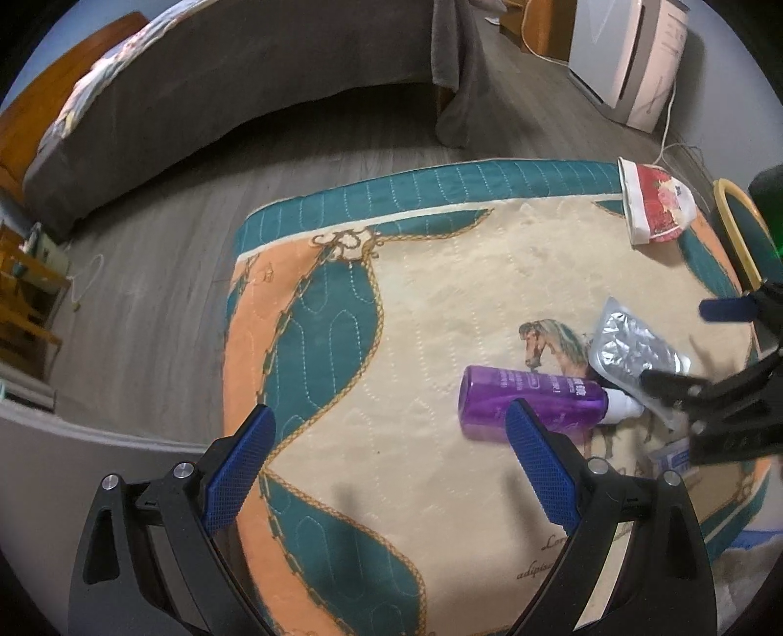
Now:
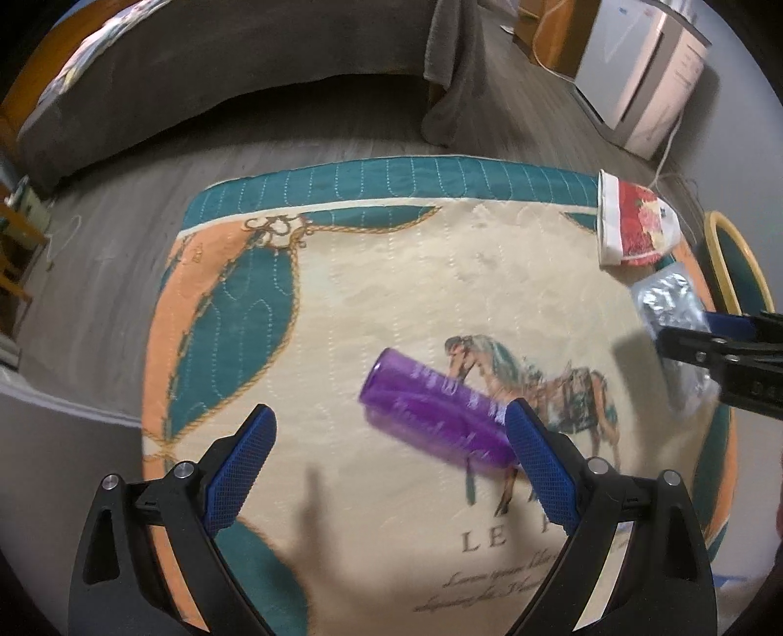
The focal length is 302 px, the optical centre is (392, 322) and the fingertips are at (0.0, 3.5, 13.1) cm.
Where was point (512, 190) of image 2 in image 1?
[549, 187]
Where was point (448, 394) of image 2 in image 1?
[535, 388]
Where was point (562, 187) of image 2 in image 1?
[588, 178]
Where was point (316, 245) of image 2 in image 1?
[388, 255]
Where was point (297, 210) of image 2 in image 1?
[363, 223]
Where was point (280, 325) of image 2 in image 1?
[368, 332]
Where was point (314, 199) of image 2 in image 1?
[377, 212]
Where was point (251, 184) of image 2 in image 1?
[307, 203]
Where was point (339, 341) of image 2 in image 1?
[427, 340]
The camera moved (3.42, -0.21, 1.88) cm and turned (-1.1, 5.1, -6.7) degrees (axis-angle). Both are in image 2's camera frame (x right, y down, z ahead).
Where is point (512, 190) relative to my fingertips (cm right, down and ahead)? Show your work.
In image 1: (549, 187)
Lens distortion: too large to triangulate
Depth ≈ 20.3 cm
Right of the camera ≈ 9.3 cm
Down from the camera ≈ -10.2 cm
From the fingertips = (right, down, depth) − fingertips = (9.3, -10.2, 20.3) − (0.0, 3.5, 13.1) = (9.3, -13.7, 7.2) cm
Between the fingers? no
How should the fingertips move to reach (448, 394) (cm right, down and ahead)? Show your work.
In image 1: (535, 388)
Lens distortion: too large to triangulate
Depth ≈ 13.5 cm
Right of the camera = (x − centre x) × depth ÷ focal length = (448 − 392) × 13.5 ÷ 302 = 2.5 cm
Down from the camera = (y − centre y) × depth ÷ focal length = (394 − 322) × 13.5 ÷ 302 = 3.2 cm
From the fingertips = (right, down, depth) − fingertips = (2.5, 3.2, 13.5) − (0.0, 3.5, 13.1) = (2.5, -0.3, 0.4) cm
Between the fingers? maybe
